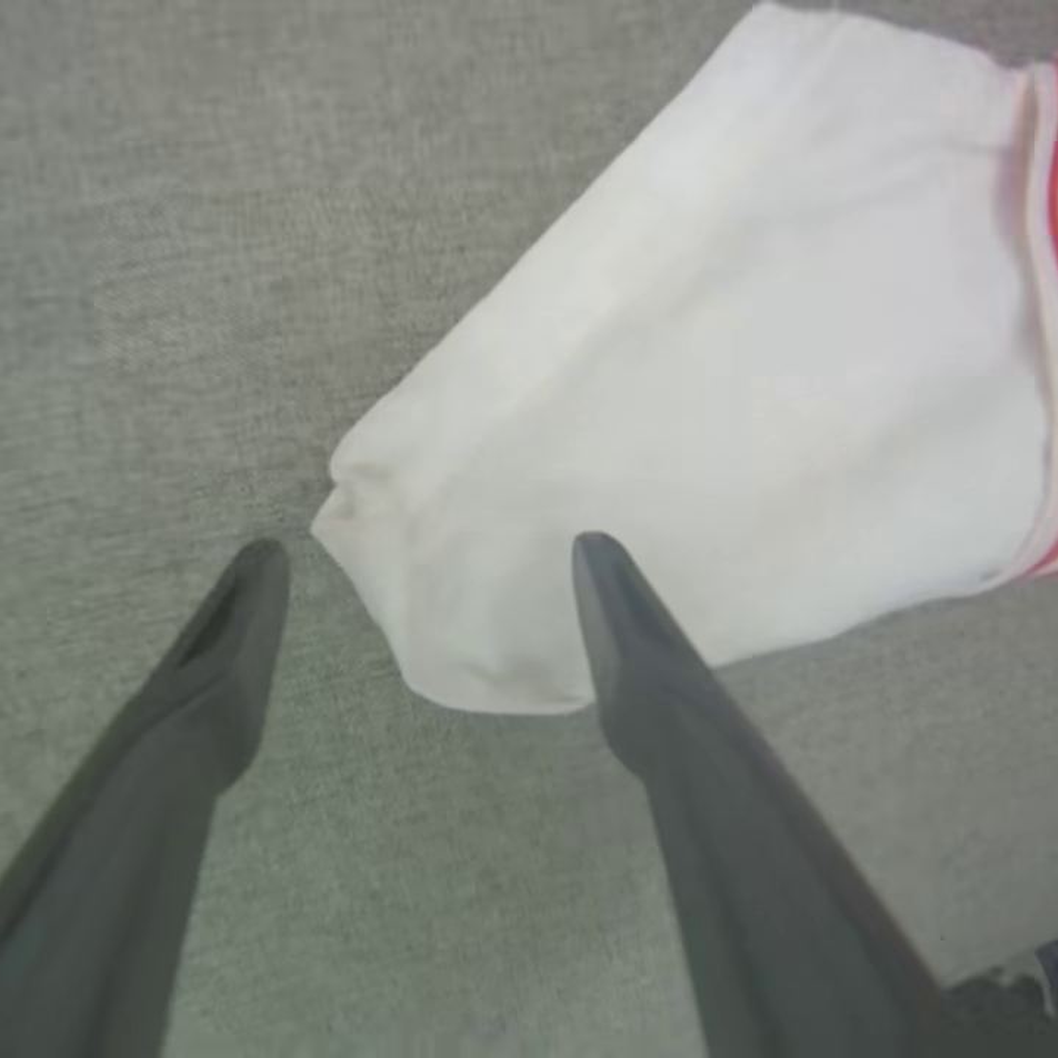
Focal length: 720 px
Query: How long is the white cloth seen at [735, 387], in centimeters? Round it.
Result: 15 cm
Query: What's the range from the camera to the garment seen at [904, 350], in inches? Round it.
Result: 5 in
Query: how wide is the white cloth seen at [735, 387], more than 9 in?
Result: no
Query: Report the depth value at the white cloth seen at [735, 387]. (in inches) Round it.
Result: 5 in
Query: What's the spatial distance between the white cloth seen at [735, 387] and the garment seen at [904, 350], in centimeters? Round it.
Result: 3 cm
